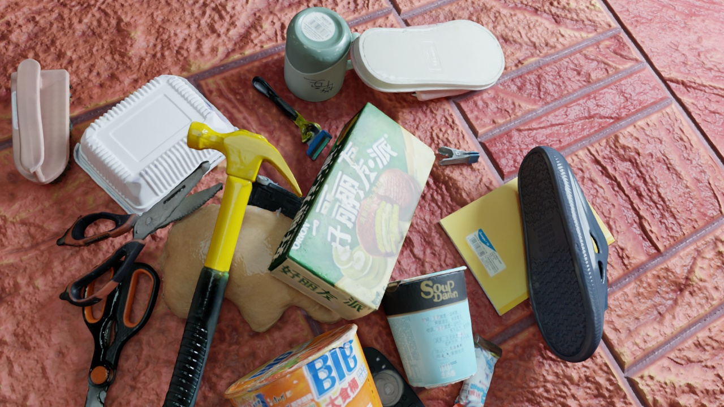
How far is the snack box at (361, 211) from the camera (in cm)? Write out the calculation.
Edge pixels: (405, 129), (313, 300)
Actual span parallel to the image plane: about 22.7 cm
Span in pixels = sqrt((405 - 313)^2 + (300 - 129)^2) = 194 px
Focal length: about 520 px
Depth = focal length * actual span / span in pixels = 520 * 22.7 / 194 = 60.8 cm
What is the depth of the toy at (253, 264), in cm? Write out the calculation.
Edge pixels: (173, 313), (336, 313)
Actual span parallel to the image plane: about 18.7 cm
Span in pixels = 336 - 173 = 163 px
Depth = focal length * actual span / span in pixels = 520 * 18.7 / 163 = 59.7 cm
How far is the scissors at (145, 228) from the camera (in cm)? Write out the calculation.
Edge pixels: (61, 299), (207, 160)
Actual span parallel to the image plane: about 22.5 cm
Span in pixels = sqrt((207 - 61)^2 + (299 - 160)^2) = 202 px
Depth = focal length * actual span / span in pixels = 520 * 22.5 / 202 = 57.9 cm
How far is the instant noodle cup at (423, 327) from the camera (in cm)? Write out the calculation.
Edge pixels: (422, 275), (446, 385)
Actual span parallel to the image plane: about 13.0 cm
Span in pixels = sqrt((446 - 422)^2 + (385 - 275)^2) = 113 px
Depth = focal length * actual span / span in pixels = 520 * 13.0 / 113 = 59.8 cm
